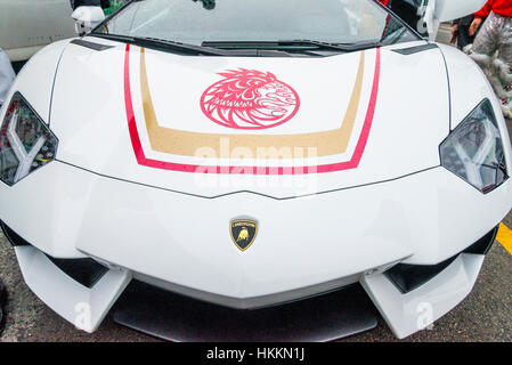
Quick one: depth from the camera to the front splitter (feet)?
5.4
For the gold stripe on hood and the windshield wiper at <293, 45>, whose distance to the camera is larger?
windshield wiper
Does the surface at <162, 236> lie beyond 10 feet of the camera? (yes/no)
no
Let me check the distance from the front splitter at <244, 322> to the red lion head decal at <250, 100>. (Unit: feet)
2.3
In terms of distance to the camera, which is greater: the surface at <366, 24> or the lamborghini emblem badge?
surface at <366, 24>
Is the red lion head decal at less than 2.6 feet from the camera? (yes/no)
no
